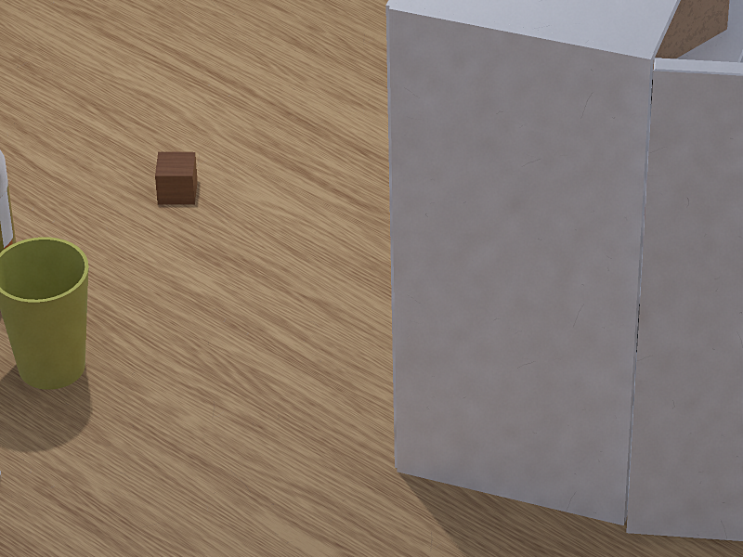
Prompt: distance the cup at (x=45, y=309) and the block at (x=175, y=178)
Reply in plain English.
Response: I get 27 cm.

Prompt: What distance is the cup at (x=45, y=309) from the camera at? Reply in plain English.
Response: Its depth is about 229 cm.

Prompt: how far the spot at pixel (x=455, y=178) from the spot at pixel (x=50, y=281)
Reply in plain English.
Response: It's about 45 cm.

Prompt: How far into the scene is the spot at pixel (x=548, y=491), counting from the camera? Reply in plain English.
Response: Somewhere near 224 cm.

